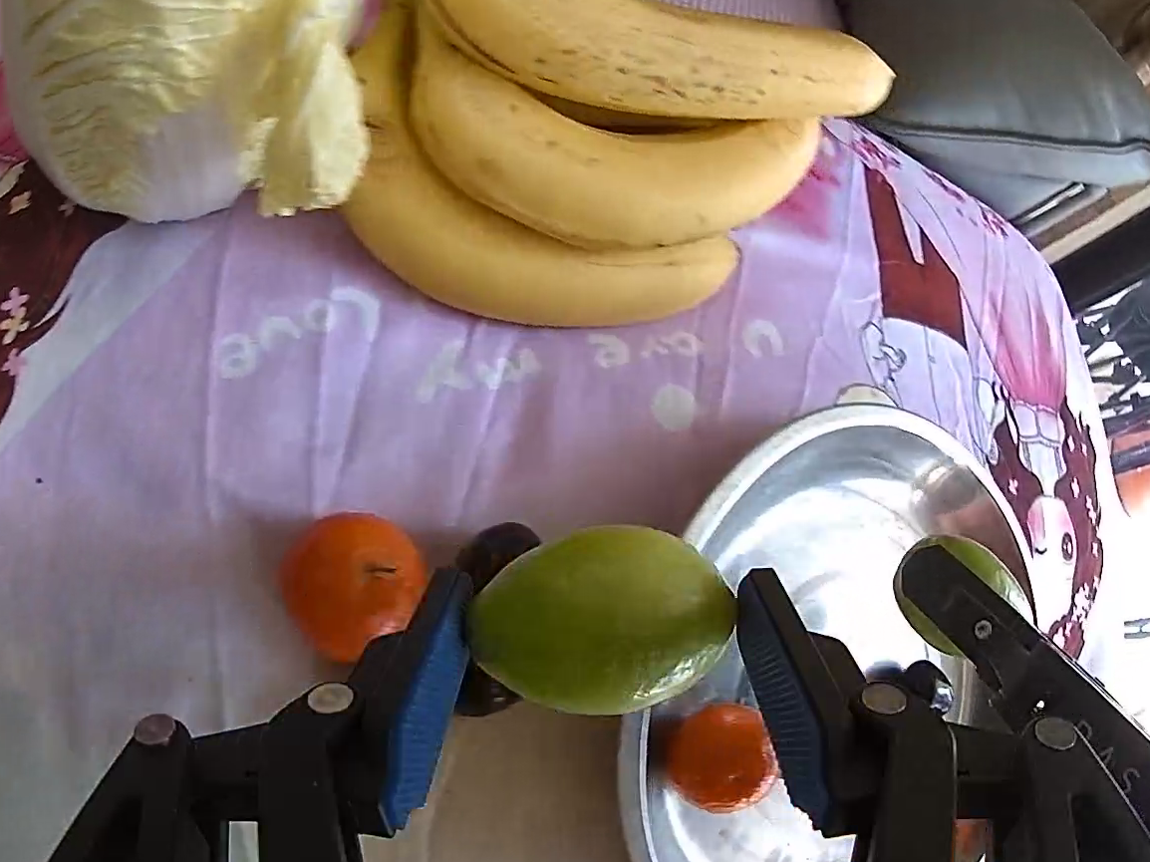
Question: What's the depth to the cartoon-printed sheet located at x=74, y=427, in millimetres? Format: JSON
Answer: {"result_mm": 140}

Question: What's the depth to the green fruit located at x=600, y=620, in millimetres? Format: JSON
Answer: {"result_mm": 103}

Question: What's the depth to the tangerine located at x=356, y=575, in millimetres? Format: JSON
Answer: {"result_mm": 143}

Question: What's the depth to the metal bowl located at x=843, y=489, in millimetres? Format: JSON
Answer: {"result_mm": 245}

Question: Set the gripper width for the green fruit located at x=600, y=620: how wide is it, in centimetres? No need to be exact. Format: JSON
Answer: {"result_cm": 5}

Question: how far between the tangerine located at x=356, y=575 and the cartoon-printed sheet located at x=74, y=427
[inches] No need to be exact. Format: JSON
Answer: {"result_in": 4}

